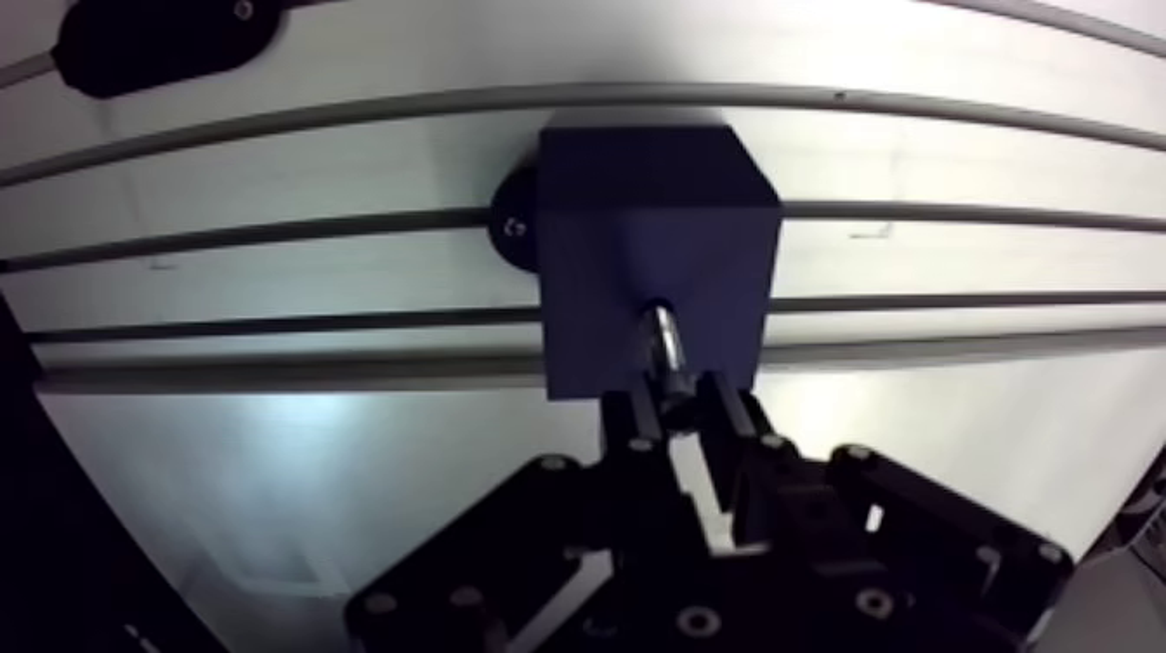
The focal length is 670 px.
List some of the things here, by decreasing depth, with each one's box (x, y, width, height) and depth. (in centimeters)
1. black plastic part: [488, 165, 50, 109]; 25.9 cm
2. black plastic part: [52, 0, 231, 99]; 20.1 cm
3. black plastic part: [536, 123, 248, 278]; 19.2 cm

